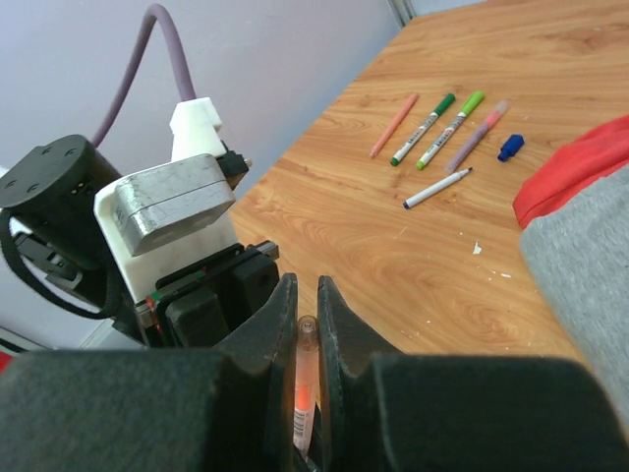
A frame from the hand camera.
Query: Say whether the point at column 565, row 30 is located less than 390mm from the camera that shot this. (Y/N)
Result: N
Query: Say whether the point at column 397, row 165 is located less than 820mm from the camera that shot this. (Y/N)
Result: Y
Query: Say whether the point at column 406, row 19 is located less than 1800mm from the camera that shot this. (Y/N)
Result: Y
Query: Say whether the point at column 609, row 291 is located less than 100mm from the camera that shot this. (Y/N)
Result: N
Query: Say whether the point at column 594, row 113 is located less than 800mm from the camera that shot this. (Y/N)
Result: Y
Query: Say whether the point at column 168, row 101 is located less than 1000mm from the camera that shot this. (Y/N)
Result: Y
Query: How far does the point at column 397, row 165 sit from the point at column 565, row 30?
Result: approx. 284mm
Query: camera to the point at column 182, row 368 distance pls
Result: approx. 33mm
